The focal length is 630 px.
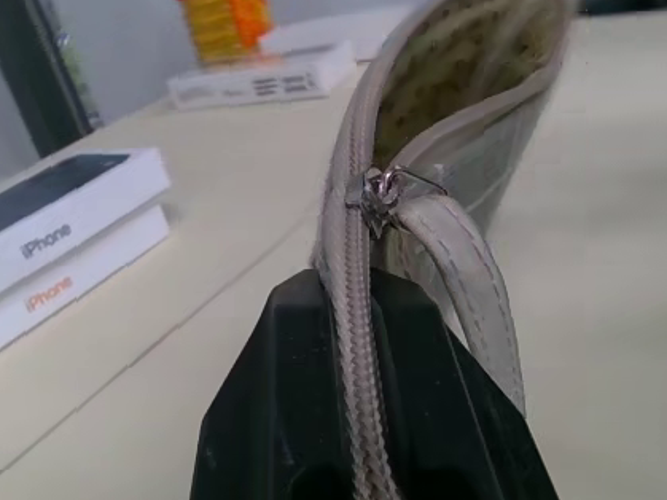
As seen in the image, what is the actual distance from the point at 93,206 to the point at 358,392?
311 mm

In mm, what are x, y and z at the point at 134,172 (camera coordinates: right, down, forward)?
(-117, -45, 362)

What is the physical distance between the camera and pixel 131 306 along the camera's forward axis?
326mm

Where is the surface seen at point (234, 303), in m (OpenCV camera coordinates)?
(-0.048, 0.026, 0.305)

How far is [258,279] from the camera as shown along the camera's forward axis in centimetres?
32.0

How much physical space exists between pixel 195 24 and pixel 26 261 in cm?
45.6

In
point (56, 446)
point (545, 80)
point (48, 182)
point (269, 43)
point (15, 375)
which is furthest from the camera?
point (269, 43)

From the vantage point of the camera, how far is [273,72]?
0.583 m

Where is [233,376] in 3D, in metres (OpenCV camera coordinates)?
(-0.011, 0.014, 0.070)

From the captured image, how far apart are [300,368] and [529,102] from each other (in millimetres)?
96

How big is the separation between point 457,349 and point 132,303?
28.4cm

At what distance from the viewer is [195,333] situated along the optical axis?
0.290 meters

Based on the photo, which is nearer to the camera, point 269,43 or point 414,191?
point 414,191

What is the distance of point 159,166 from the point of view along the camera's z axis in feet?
1.231

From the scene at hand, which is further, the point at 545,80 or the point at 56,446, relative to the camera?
the point at 56,446

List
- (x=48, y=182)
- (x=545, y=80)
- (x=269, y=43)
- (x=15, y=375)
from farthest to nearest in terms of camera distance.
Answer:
(x=269, y=43) → (x=48, y=182) → (x=15, y=375) → (x=545, y=80)

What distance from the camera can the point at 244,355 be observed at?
73 mm

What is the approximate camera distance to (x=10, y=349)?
1.035ft

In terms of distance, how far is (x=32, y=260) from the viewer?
317 millimetres

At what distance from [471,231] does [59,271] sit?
0.295 m

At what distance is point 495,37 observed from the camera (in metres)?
0.149

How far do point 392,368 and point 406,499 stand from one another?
0.043 ft

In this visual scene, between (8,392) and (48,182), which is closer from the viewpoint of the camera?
(8,392)
